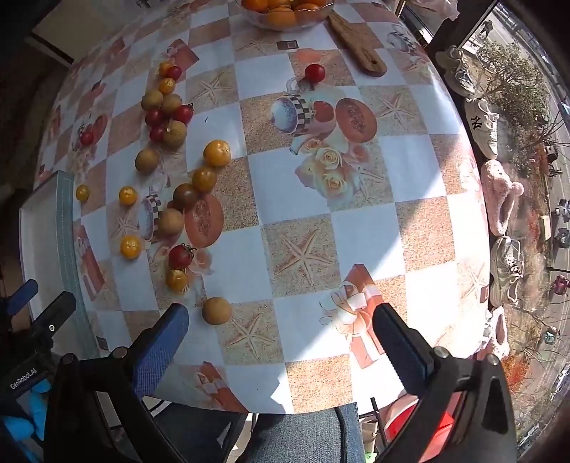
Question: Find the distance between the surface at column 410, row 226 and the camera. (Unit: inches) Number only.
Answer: 7.0

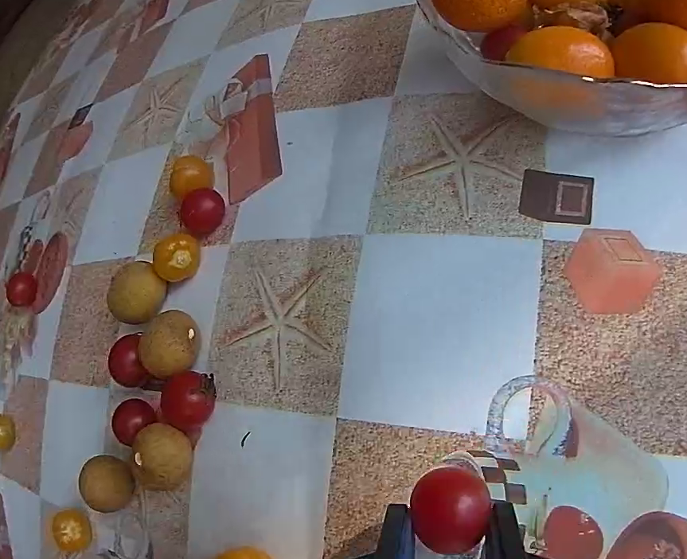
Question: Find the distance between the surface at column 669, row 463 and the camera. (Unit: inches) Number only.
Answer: 4.4

